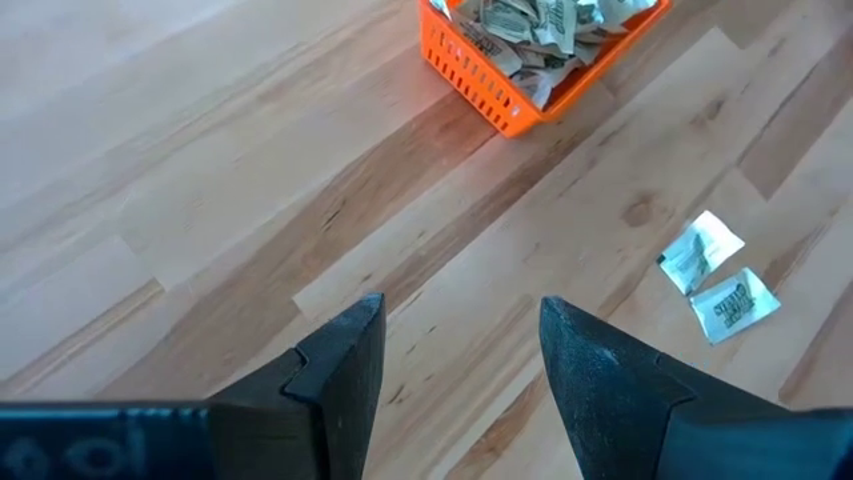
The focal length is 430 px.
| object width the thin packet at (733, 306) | 37 mm |
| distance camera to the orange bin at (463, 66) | 271 mm |
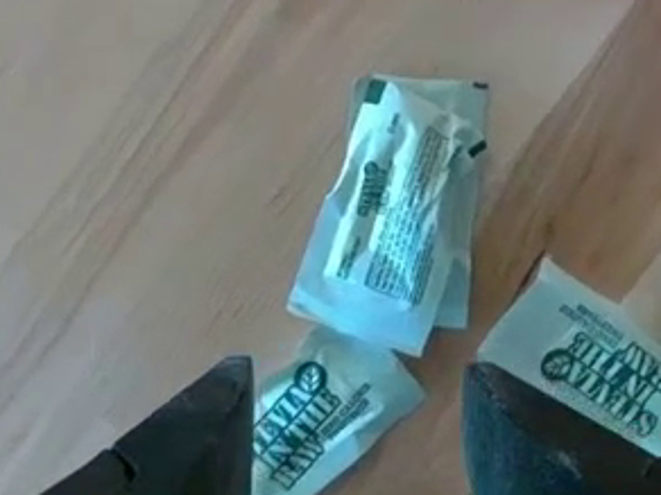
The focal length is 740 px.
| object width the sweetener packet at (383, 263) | 34 mm |
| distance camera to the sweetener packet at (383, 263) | 178 mm |
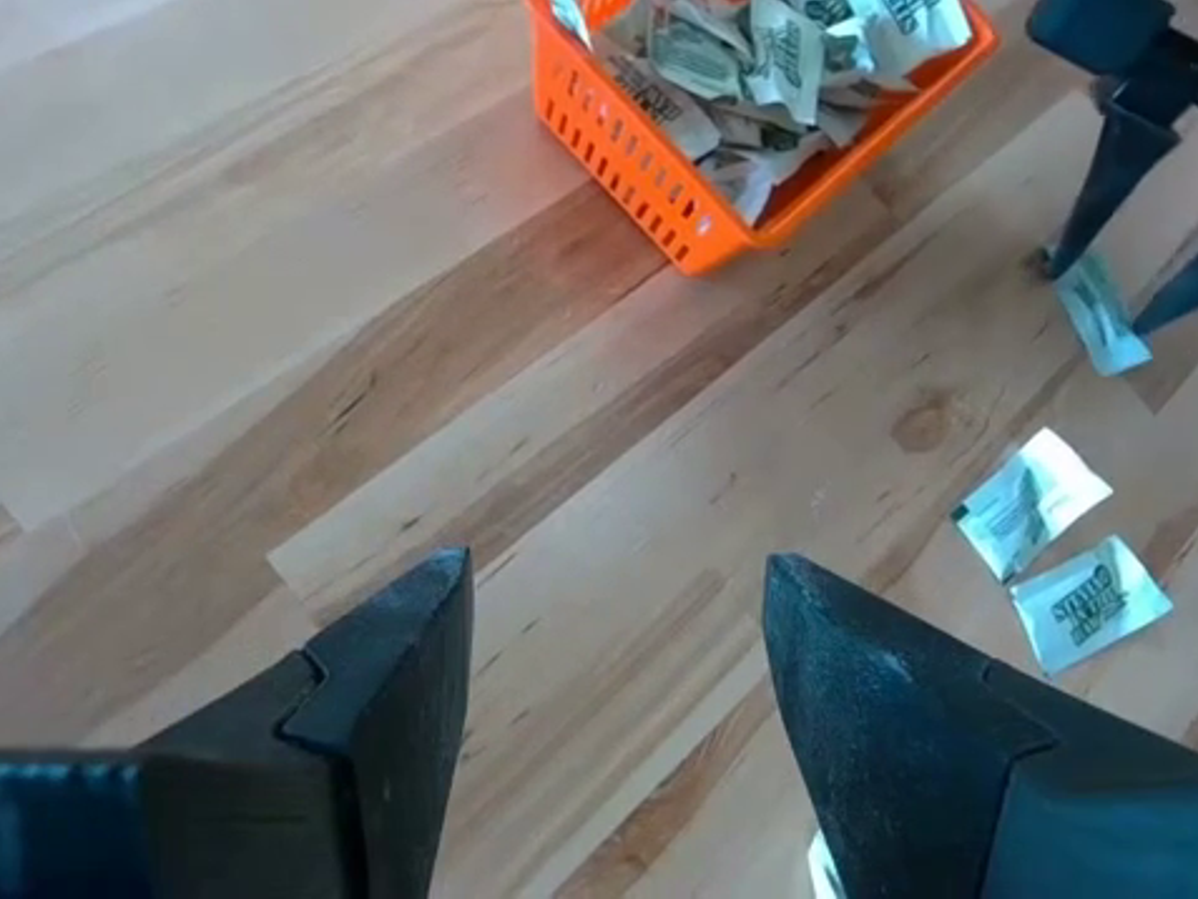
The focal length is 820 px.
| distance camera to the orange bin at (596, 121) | 275 mm |
